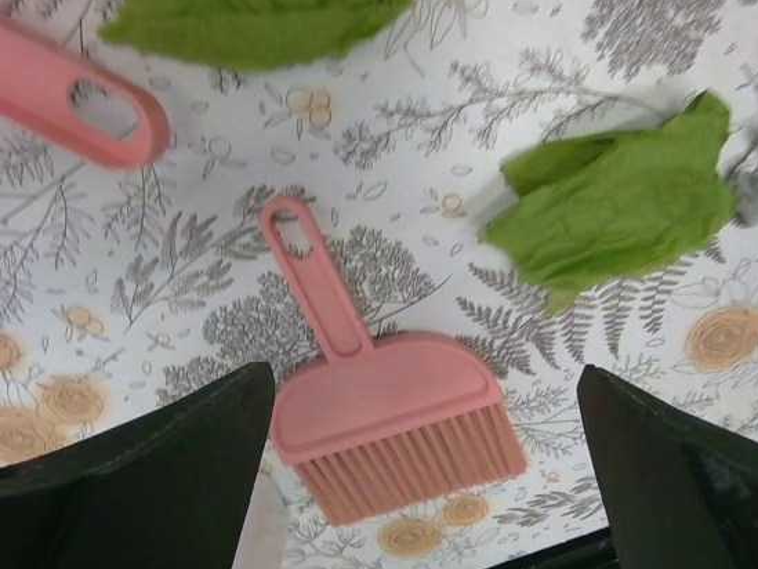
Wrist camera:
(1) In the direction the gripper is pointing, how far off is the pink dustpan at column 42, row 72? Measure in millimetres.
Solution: Around 73 millimetres
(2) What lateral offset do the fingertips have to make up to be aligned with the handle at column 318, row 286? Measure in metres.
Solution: Left by 0.049 metres
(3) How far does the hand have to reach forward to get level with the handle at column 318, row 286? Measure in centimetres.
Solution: Around 8.0 centimetres
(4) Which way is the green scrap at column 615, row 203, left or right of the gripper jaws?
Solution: Right
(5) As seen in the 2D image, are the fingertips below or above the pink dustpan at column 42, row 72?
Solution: Below
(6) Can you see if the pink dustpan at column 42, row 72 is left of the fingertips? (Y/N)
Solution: Y
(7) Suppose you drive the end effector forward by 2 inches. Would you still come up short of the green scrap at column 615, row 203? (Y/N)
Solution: Y
